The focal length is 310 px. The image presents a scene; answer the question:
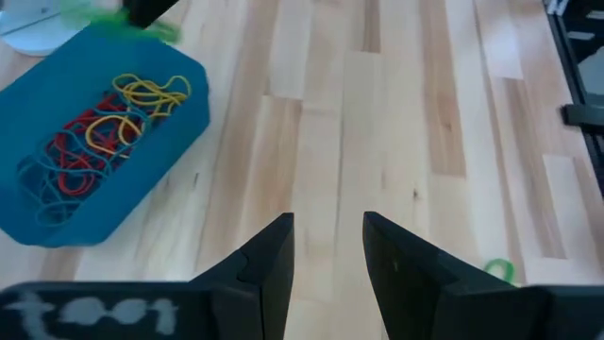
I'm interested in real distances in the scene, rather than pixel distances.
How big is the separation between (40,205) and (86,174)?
45 millimetres

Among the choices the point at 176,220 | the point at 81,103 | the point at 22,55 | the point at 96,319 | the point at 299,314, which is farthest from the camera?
the point at 22,55

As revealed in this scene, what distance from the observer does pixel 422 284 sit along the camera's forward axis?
0.066 metres

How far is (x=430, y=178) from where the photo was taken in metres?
0.311

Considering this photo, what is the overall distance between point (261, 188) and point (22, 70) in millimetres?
299

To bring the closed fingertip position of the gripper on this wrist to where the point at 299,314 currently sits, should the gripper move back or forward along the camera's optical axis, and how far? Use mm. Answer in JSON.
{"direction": "forward", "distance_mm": 147}

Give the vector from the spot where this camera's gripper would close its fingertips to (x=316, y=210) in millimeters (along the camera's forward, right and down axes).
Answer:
(182, 2, 16)

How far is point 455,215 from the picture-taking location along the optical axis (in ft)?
0.977

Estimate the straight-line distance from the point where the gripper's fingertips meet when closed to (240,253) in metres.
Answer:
0.044

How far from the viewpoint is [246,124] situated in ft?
1.059

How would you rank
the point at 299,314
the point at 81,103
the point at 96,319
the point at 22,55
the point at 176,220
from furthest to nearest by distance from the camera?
the point at 22,55 → the point at 81,103 → the point at 176,220 → the point at 299,314 → the point at 96,319

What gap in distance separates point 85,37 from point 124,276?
21.9 cm

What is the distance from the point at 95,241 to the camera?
0.254 m

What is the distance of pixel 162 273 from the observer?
10.32 inches

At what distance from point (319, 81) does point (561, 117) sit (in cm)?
28.4

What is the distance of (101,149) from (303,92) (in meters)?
0.211

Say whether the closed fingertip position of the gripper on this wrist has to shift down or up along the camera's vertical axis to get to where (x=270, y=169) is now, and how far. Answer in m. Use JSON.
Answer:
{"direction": "up", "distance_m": 0.023}

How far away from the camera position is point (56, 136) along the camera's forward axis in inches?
11.46

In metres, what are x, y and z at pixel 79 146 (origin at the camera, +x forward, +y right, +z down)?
(0.291, -0.216, -0.026)

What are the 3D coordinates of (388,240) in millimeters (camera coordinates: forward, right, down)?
(83, 23, 18)

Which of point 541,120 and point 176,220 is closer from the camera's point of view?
point 176,220

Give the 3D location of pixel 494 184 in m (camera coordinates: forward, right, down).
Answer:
(0.313, 0.196, 0.012)

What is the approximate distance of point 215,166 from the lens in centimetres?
30.3

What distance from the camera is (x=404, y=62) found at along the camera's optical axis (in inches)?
14.53

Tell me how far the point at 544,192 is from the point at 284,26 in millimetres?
346

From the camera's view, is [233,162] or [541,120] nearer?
[233,162]
